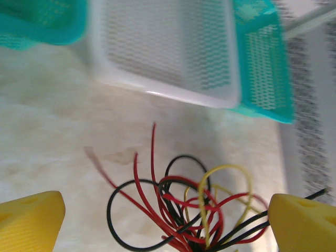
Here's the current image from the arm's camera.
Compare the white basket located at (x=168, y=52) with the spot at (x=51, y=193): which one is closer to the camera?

spot at (x=51, y=193)

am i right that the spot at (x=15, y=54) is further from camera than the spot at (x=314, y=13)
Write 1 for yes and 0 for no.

0

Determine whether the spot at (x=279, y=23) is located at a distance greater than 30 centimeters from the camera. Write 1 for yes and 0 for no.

1

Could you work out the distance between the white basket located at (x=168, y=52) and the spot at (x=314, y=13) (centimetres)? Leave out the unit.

61.3

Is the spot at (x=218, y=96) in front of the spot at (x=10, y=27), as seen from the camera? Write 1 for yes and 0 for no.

0

